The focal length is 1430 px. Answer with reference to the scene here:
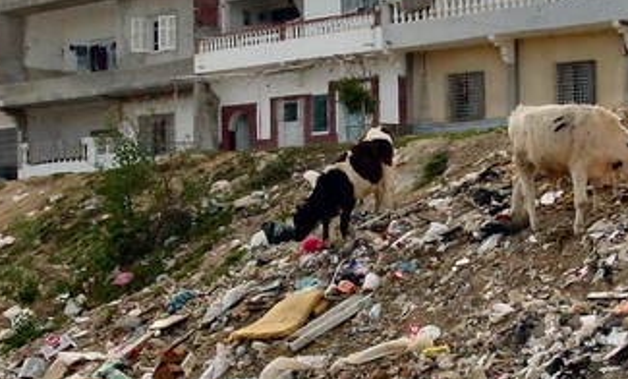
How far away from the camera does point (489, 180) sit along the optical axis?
693 inches

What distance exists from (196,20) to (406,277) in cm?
2179

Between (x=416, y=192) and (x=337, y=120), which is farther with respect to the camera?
(x=337, y=120)

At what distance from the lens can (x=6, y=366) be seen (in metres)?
18.3

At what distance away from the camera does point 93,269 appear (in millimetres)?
21492

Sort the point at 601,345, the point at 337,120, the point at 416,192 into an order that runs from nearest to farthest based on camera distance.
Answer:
the point at 601,345
the point at 416,192
the point at 337,120

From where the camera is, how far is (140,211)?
22.5 m

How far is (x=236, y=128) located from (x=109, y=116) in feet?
33.7

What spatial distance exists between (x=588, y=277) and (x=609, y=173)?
5.42 feet

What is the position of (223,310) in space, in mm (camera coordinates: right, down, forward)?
(-1061, 1408, 16760)

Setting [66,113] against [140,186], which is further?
[66,113]

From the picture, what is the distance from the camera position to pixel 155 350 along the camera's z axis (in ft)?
54.4

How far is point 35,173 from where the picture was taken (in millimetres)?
39214

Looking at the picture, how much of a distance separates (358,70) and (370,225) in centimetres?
1513

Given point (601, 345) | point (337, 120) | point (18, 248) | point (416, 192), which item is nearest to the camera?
point (601, 345)

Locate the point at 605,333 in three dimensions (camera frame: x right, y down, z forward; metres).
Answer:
(2.43, 1.20, 12.00)

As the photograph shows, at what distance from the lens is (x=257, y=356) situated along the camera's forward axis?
14780mm

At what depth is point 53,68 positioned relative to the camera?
140 feet

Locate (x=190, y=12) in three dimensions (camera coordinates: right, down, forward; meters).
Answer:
(-3.18, -4.54, 36.62)

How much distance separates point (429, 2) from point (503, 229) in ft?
50.2

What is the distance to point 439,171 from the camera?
19562 millimetres

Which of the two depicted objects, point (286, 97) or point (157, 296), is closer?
point (157, 296)

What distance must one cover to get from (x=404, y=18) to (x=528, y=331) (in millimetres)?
18548
